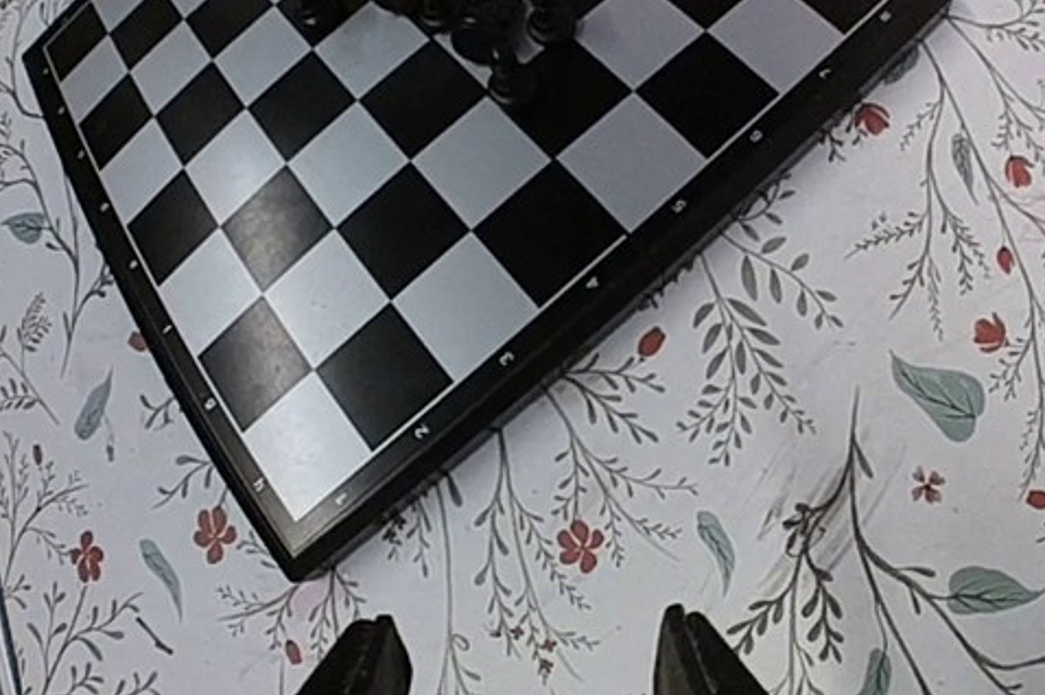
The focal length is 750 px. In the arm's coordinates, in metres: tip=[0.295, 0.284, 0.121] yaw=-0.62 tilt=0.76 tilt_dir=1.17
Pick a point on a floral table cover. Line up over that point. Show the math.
Floral table cover: at (897, 438)
Where the gripper would land: (604, 567)
Error right in the image ≈ 0.087 m
Error up in the image ≈ 0.030 m
Image right, in the arm's axes = (cos(yaw), sin(yaw)) = (cos(-0.62), sin(-0.62)) = (0.814, -0.581)
Image up, in the arm's axes = (-sin(yaw), cos(yaw)) = (0.581, 0.814)
Move = error right × image right + error up × image up = 0.087 × (0.814, -0.581) + 0.030 × (0.581, 0.814) = (0.088, -0.026) m
New position = tip + move = (0.295, 0.284) + (0.088, -0.026) = (0.383, 0.258) m
Length of the move = √(0.088² + (-0.026)²) = 0.092 m
Lined up before the move (within 0.02 m)? 0.092 ≥ 0.02, so no
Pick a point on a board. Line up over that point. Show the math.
Board: at (364, 256)
Where the gripper would land: (604, 567)
Error right in the image ≈ -0.068 m
Error up in the image ≈ 0.093 m
Image right, in the arm's axes = (cos(yaw), sin(yaw)) = (cos(-0.62), sin(-0.62)) = (0.814, -0.581)
Image up, in the arm's axes = (-sin(yaw), cos(yaw)) = (0.581, 0.814)
Move = error right × image right + error up × image up = -0.068 × (0.814, -0.581) + 0.093 × (0.581, 0.814) = (-0.001, 0.115) m
New position = tip + move = (0.295, 0.284) + (-0.001, 0.115) = (0.294, 0.399) m
Length of the move = √((-0.001)² + 0.115²) = 0.115 m
Lined up before the move (within 0.02 m)? 0.115 ≥ 0.02, so no
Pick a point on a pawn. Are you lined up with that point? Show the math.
Pawn: at (552, 22)
Where the gripper would land: (604, 567)
Error right in the image ≈ -0.006 m
Error up in the image ≈ 0.164 m
Image right, in the arm's axes = (cos(yaw), sin(yaw)) = (cos(-0.62), sin(-0.62)) = (0.814, -0.581)
Image up, in the arm's axes = (-sin(yaw), cos(yaw)) = (0.581, 0.814)
Move = error right × image right + error up × image up = -0.006 × (0.814, -0.581) + 0.164 × (0.581, 0.814) = (0.090, 0.137) m
New position = tip + move = (0.295, 0.284) + (0.090, 0.137) = (0.385, 0.421) m
Length of the move = √(0.090² + 0.137²) = 0.164 m
Lined up (within 0.02 m)? 0.164 ≥ 0.02, so no
